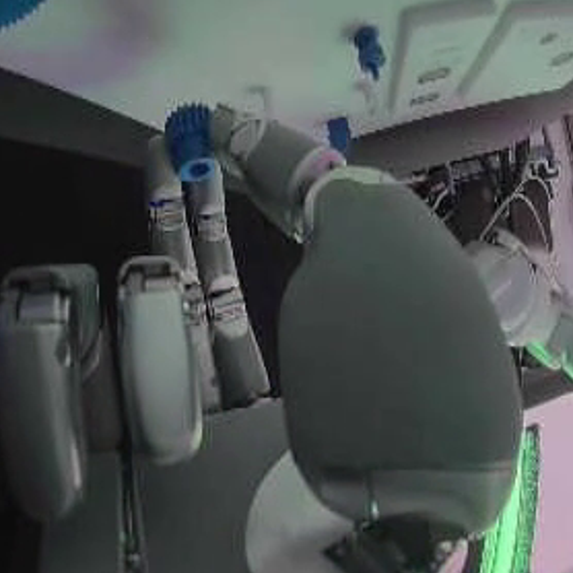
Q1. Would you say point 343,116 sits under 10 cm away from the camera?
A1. No.

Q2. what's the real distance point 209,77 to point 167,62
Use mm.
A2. Somewhere around 27 mm.

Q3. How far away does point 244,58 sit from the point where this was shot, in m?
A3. It's roughly 0.12 m from the lens.

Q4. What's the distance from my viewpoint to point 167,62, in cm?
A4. About 11 cm from the camera.

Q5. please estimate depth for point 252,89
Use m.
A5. Depth: 0.15 m.

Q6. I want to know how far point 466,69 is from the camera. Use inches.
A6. Roughly 6 in.

